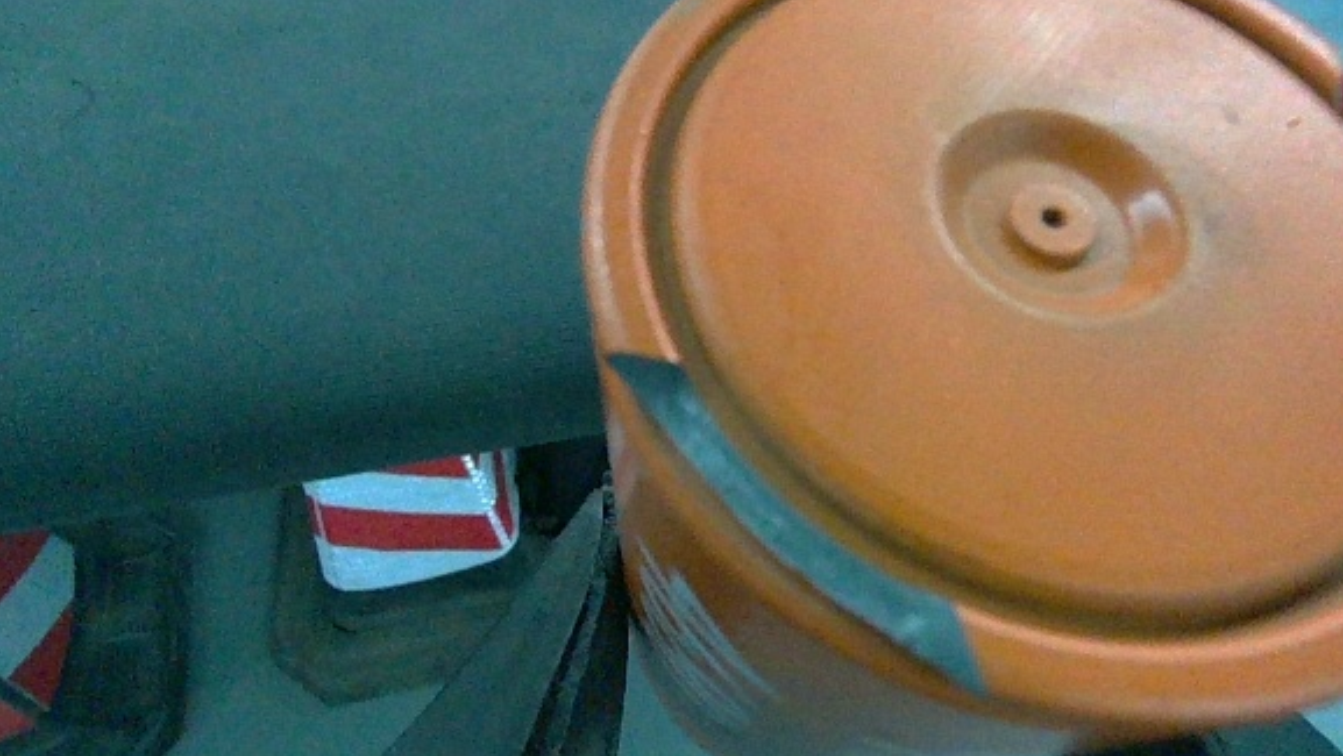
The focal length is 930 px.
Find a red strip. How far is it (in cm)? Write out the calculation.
Location: (340, 524)
Edges: (319, 525), (498, 537)
Size in pixels = sqrt((498 - 319)**2 + (537 - 525)**2) = 179 px
True size ~ 16.9 cm
Depth = focal length * true size / size in pixels = 930 * 16.9 / 179 = 87.8 cm
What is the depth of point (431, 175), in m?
0.401
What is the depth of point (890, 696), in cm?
6.4
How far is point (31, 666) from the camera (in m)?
0.820
